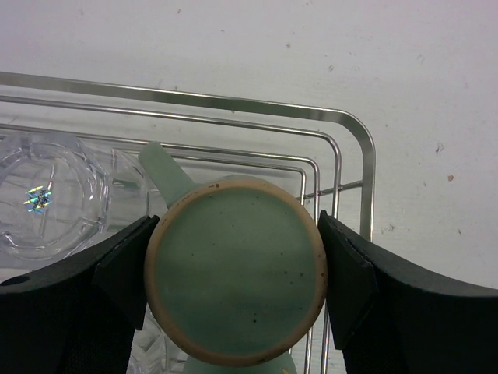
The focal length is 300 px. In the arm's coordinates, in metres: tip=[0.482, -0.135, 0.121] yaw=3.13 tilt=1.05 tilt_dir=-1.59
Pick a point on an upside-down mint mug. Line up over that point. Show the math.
Upside-down mint mug: at (233, 269)
Where the gripper would land: (237, 239)
Gap right in the picture: about -0.001 m
Gap up in the picture: about -0.013 m
Picture right, in the arm's axes = (cos(yaw), sin(yaw)) = (cos(3.13), sin(3.13)) = (-1.000, 0.012)
Picture up, in the arm's axes = (-sin(yaw), cos(yaw)) = (-0.012, -1.000)
Move = gap right * picture right + gap up * picture up = -0.001 * (-1.000, 0.012) + (-0.013) * (-0.012, -1.000) = (0.001, 0.013) m
Target = tip + move = (0.482, -0.135) + (0.001, 0.013) = (0.483, -0.122) m
Distance to move = sqrt(0.001^2 + 0.013^2) = 0.013 m
Lined up before moving (within 0.02 m)? 0.013 < 0.02, so yes
